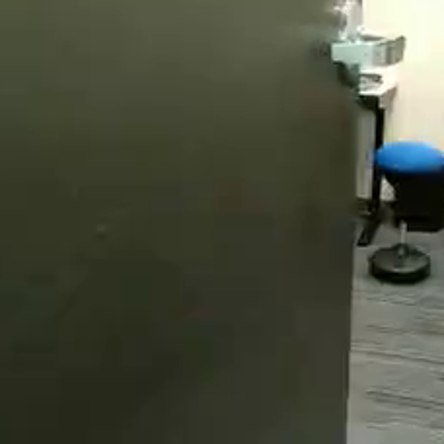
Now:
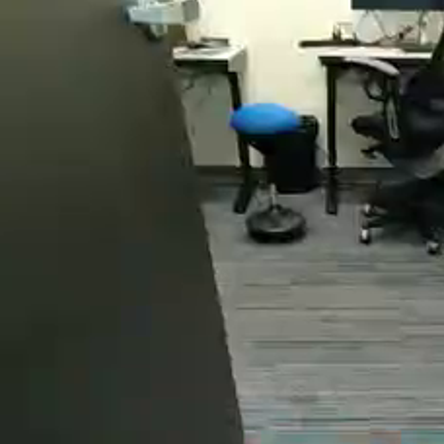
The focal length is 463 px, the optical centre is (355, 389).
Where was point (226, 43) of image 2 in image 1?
[378, 80]
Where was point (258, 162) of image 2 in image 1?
[388, 196]
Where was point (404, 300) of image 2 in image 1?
out of view
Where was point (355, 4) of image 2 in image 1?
out of view
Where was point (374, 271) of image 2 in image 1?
out of view
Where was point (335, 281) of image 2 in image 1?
out of view
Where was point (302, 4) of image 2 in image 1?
out of view
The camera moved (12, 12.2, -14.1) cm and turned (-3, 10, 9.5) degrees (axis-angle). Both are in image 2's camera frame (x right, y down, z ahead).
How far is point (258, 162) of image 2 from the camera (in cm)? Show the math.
Same point in image 1: (388, 196)
Lens distortion: small
Without the rotation = (388, 196) rotated by (3, -10, -9.5) degrees = (272, 169)
Parallax in x = 272 - 258 = 14 px
Pixels from centre = 272 - 355 = -83 px
Depth = (focal length * move right - pixels from centre * move ahead) / parallax = (463 * 12 - (-83) * (-14.1)) / 14 = (5556 - 1170.3) / 14 = 4385.7 / 14 = 313.3 cm
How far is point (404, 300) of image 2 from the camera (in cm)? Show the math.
Same point in image 1: out of view, so can't triangulate
Depth by eye ~ 202.3 cm
